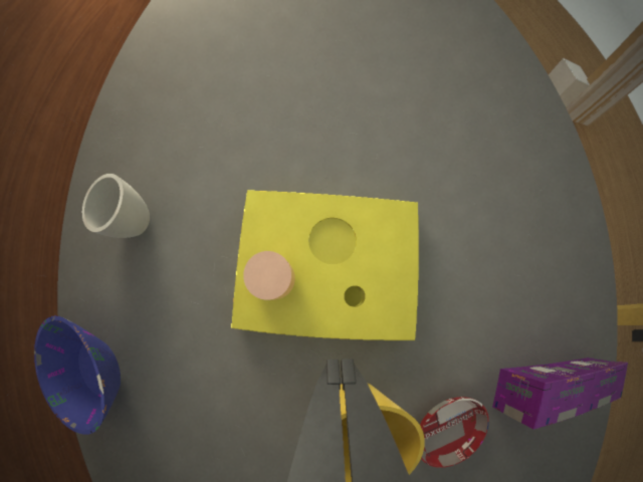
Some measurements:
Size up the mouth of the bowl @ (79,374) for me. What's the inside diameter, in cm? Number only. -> 12.2
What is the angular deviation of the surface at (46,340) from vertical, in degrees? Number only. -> 22
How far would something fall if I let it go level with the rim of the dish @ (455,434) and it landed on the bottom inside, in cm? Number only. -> 1.6
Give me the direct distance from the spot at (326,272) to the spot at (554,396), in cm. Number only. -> 25.1
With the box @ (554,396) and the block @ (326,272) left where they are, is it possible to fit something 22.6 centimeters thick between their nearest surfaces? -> Nope.
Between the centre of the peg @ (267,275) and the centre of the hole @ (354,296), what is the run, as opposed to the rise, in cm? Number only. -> 7.2
